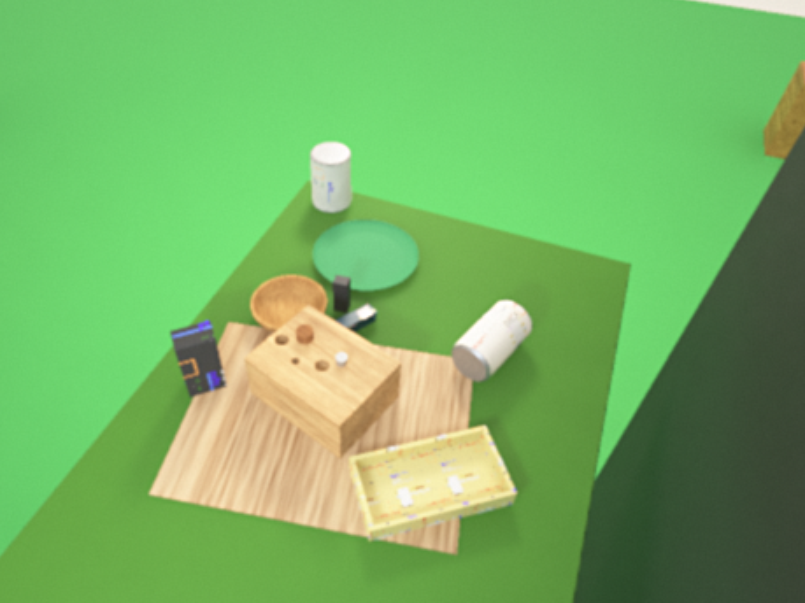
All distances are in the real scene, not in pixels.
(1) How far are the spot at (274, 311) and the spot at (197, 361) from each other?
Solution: 187 mm
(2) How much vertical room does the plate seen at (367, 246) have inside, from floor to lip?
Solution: 10 mm
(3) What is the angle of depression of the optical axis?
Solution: 46 deg
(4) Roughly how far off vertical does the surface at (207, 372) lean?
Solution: 0 deg
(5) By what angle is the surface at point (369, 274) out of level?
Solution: 1 deg
